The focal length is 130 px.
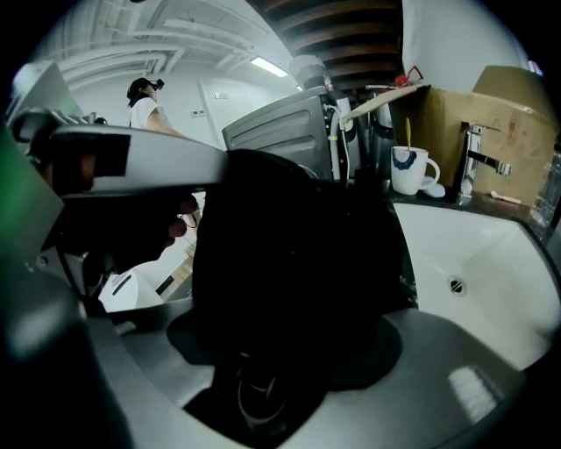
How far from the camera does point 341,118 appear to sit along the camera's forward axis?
375 mm

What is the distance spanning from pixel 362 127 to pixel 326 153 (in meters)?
1.482

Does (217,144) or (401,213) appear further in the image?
(217,144)

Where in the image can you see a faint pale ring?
(251, 394)

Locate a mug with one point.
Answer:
(408,170)

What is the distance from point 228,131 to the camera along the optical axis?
22.00 inches

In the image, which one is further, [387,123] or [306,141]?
[387,123]

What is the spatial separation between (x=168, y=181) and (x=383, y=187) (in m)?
0.375

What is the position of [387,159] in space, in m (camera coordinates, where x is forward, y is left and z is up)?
(0.937, -0.969, 0.582)

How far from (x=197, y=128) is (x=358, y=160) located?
2102 mm

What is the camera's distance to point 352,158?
3.478 feet

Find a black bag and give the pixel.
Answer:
(299, 245)

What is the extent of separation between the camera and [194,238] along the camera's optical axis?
1.641 metres

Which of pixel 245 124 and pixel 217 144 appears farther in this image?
pixel 217 144

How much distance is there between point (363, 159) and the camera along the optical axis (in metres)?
1.231

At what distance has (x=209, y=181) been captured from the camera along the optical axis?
0.224 ft

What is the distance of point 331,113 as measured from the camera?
0.384 m

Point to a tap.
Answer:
(474, 158)

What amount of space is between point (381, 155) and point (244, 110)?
251.5 cm

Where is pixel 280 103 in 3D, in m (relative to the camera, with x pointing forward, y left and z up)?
(0.391, -0.005, 0.441)

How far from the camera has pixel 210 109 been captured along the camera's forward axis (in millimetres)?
1558
